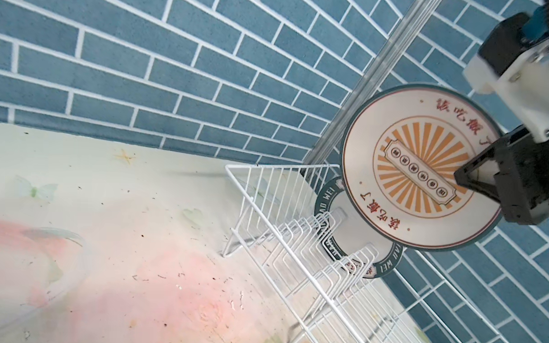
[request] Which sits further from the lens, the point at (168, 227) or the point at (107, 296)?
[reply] The point at (168, 227).
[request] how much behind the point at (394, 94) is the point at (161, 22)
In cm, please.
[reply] 9.8 centimetres.
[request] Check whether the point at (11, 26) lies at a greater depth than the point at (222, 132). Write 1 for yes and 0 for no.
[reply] 0
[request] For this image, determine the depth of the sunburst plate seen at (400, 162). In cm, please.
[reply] 38.2 centimetres.
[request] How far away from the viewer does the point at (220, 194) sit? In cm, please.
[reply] 54.0 centimetres.
